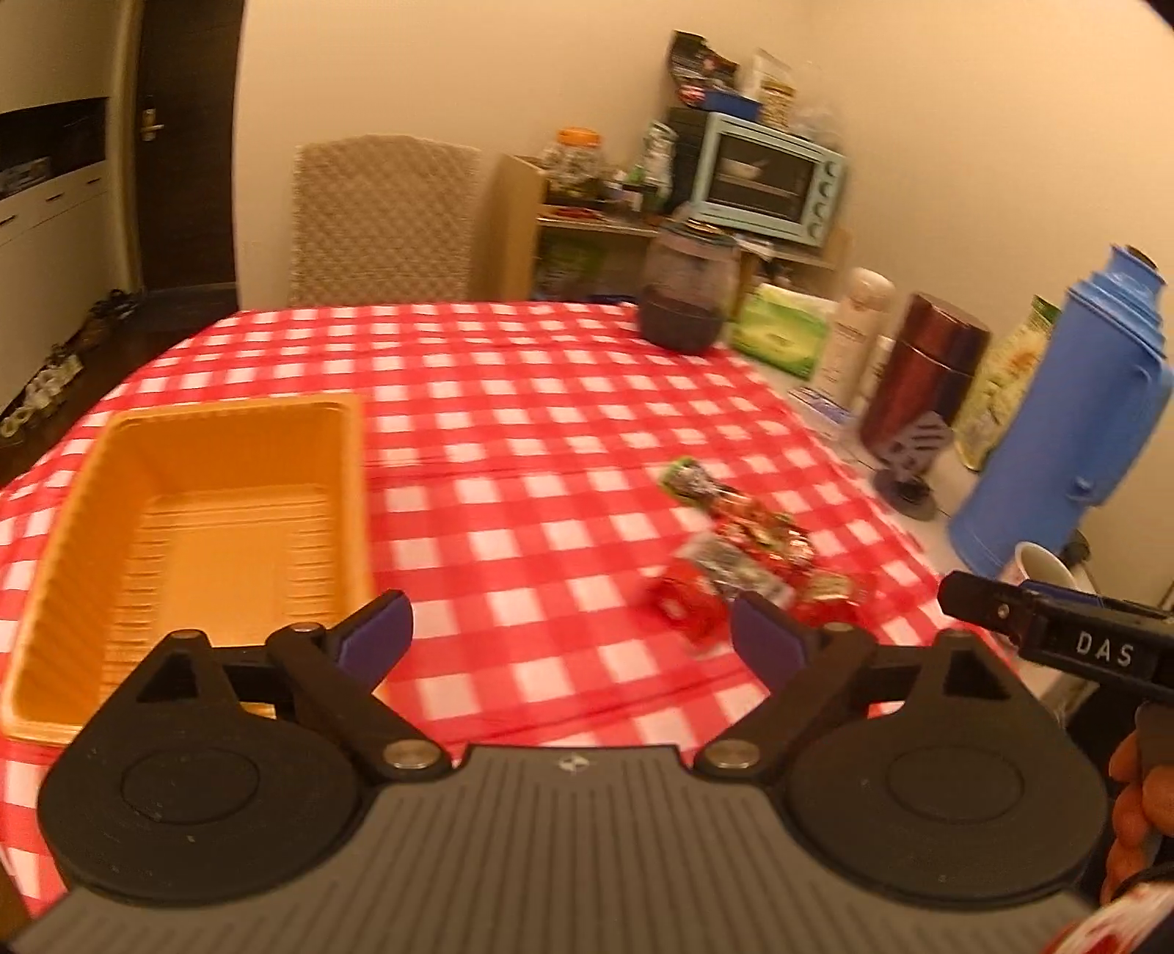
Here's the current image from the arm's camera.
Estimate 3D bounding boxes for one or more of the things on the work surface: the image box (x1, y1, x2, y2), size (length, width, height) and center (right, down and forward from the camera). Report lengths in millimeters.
1. wrapped candy: [651, 525, 788, 648], [82, 73, 23], [89, 80, 365] mm

